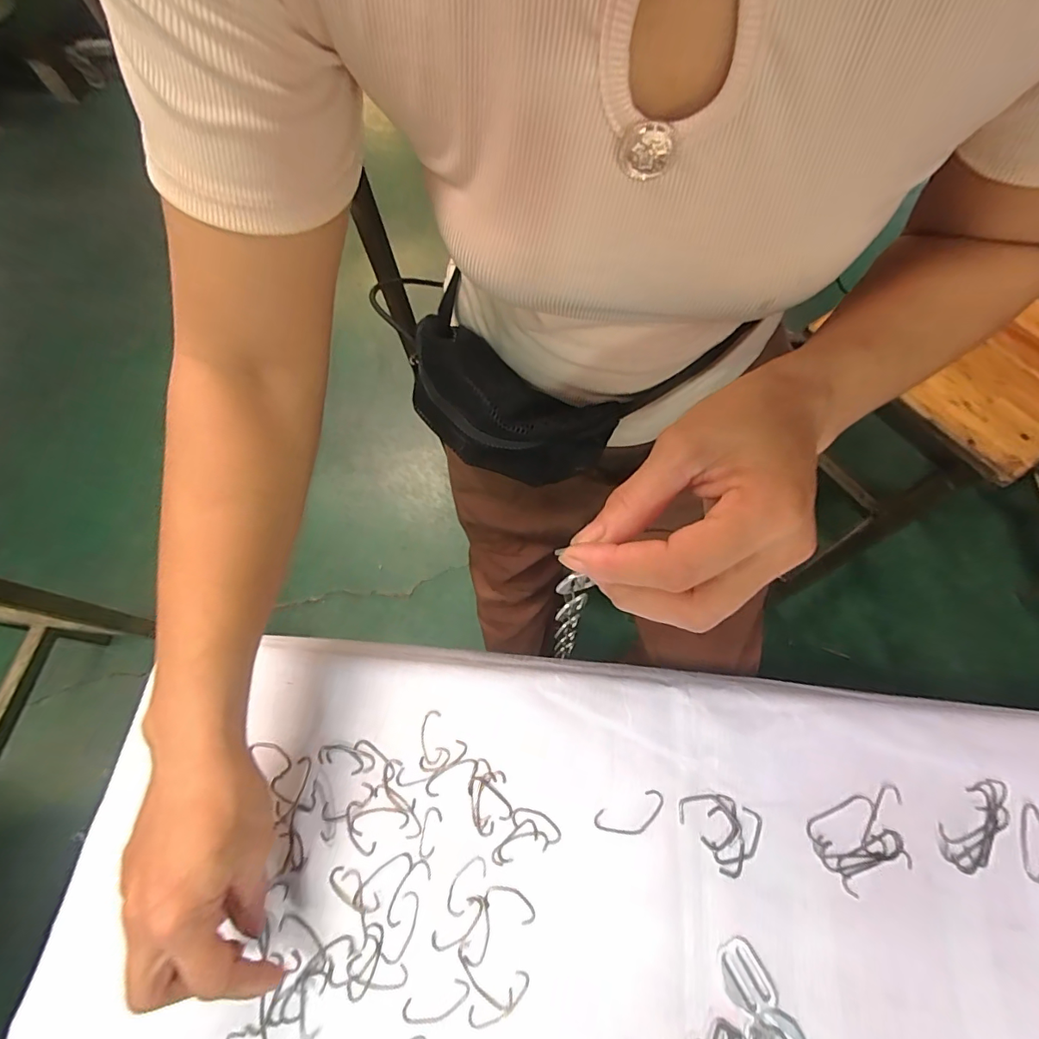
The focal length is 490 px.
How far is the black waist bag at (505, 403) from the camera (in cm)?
40.4
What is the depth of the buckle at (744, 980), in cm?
27.1
